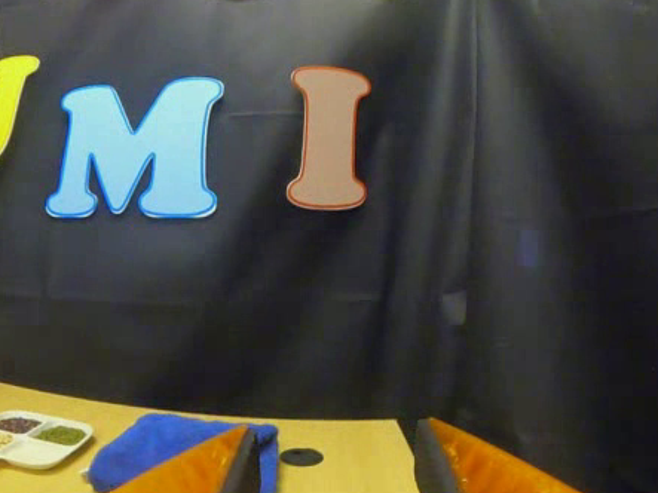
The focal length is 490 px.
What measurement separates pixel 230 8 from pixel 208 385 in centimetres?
85.3

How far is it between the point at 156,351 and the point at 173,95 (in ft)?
1.777

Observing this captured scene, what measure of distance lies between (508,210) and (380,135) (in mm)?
282

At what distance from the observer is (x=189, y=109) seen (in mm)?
848

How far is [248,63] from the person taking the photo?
2.860 feet

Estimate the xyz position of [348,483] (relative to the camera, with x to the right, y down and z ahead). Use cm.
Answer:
(2.0, 30.6, 48.7)

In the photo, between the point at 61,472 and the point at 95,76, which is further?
the point at 95,76

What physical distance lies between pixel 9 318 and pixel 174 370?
0.361 meters

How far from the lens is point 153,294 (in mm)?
817

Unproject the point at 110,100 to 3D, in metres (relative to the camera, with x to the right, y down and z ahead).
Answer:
(-0.426, -0.324, 0.840)

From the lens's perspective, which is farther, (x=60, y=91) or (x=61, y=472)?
(x=60, y=91)

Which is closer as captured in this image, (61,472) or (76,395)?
(61,472)

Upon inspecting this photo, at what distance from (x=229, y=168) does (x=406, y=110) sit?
0.358 m

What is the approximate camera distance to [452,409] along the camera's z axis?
2.875 feet

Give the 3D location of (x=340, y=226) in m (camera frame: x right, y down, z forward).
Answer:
(0.021, -0.041, 0.859)

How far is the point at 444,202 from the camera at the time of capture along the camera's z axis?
0.883 metres

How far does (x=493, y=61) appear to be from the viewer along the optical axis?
33.65 inches

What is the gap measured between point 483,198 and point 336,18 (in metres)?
0.515

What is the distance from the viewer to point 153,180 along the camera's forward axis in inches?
32.75

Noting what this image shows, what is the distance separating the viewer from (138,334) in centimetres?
81.2

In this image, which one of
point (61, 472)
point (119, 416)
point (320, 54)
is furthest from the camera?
point (320, 54)

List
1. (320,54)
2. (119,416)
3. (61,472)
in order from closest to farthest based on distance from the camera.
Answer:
(61,472) < (119,416) < (320,54)

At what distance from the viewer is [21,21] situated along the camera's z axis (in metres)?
0.851
